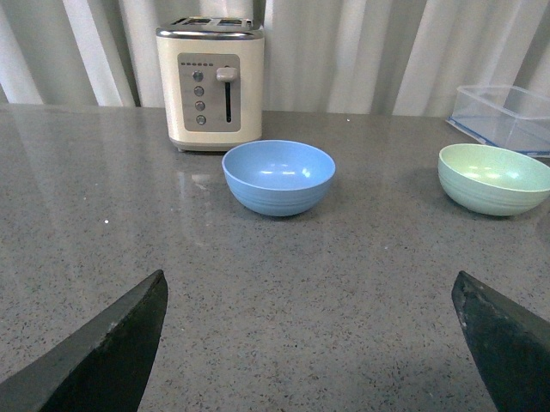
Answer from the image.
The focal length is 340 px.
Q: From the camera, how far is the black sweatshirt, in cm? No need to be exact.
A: no black sweatshirt in this image
Q: Can you tell me which is farther away, the blue bowl or point (433, 120)?
A: point (433, 120)
